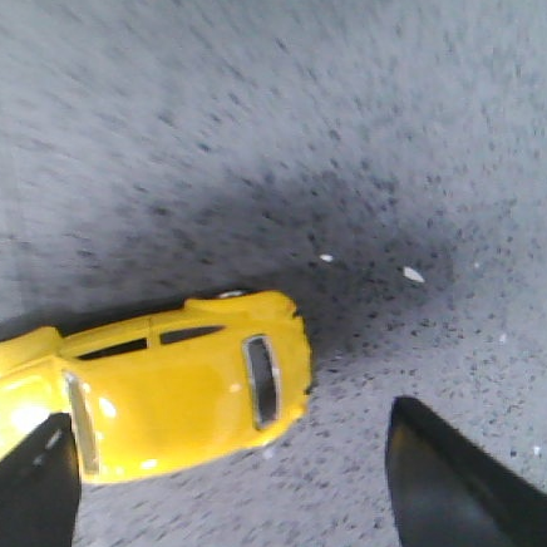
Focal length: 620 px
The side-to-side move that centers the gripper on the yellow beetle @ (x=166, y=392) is 19 millimetres to the left.
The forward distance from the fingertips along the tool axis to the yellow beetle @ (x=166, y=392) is 40 millimetres.
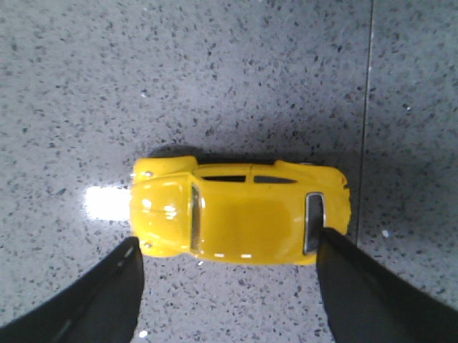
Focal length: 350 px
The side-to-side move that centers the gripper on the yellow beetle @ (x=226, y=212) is 3 millimetres to the left.
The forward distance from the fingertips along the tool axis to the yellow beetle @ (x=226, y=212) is 36 millimetres.
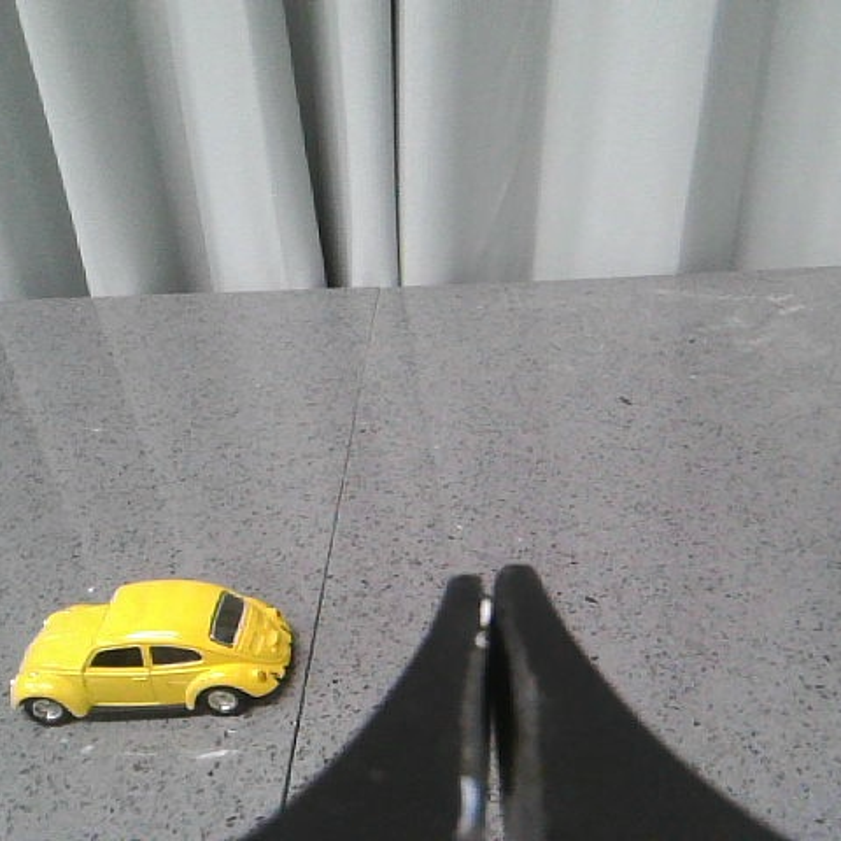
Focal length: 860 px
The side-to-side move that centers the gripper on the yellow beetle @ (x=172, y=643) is 124 millimetres to the left.
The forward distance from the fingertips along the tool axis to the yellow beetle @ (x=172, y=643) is 181 millimetres.
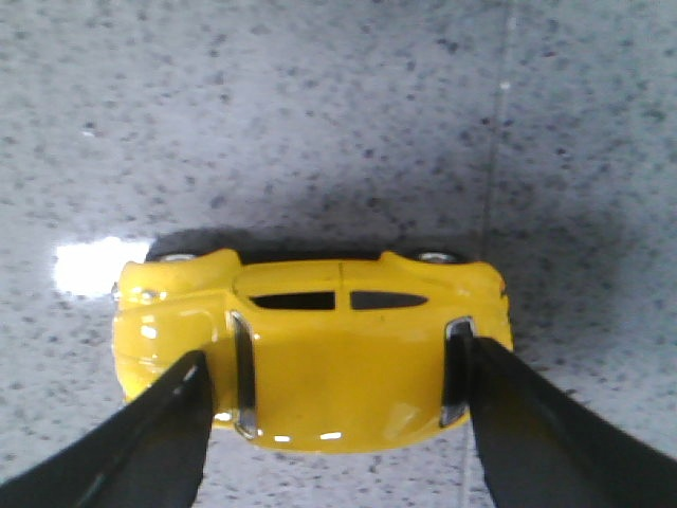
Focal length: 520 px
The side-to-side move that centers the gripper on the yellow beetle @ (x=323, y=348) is 6 millimetres to the left.
